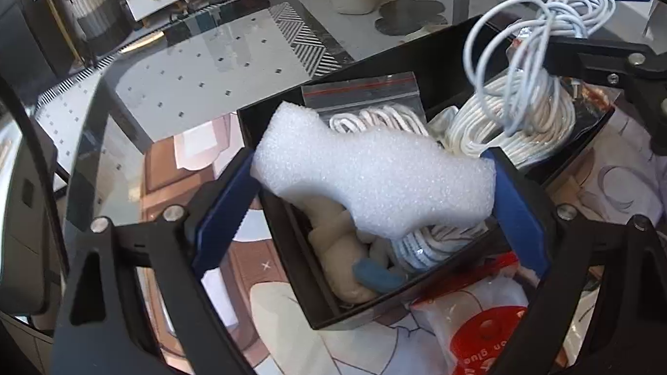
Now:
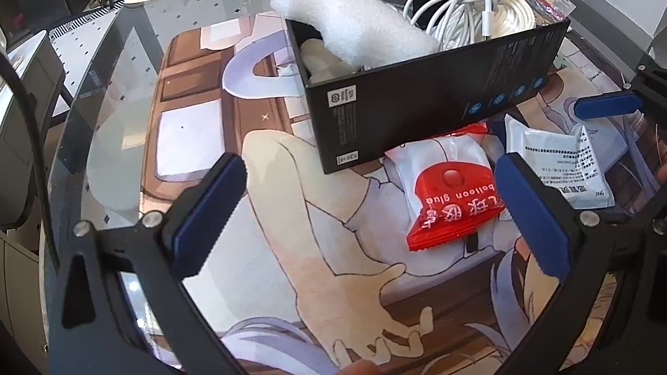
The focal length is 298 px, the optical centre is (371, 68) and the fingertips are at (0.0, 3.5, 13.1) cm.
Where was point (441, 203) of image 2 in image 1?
[479, 360]
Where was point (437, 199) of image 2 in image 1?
[474, 357]
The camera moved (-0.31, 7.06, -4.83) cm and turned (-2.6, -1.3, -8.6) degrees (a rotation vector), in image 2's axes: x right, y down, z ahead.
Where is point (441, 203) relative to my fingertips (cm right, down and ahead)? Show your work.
Match in image 1: (479, 360)
Lens distortion: too large to triangulate
Estimated depth ≈ 13.2 cm
Right of the camera ≈ 3.4 cm
Down from the camera ≈ 6.6 cm
Offset = (right, down, depth) - fingertips = (3.4, 6.6, 13.2) - (0.0, 3.5, 13.1) = (3.4, 3.1, 0.1) cm
Between the fingers? no
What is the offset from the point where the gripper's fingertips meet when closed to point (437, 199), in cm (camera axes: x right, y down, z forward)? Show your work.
Match in image 1: (474, 357)
Lens distortion: too large to triangulate
Estimated depth ≈ 13.4 cm
Right of the camera ≈ 3.2 cm
Down from the camera ≈ 6.5 cm
Offset = (right, down, depth) - fingertips = (3.2, 6.5, 13.4) - (0.0, 3.5, 13.1) = (3.2, 3.0, 0.3) cm
Between the fingers? no
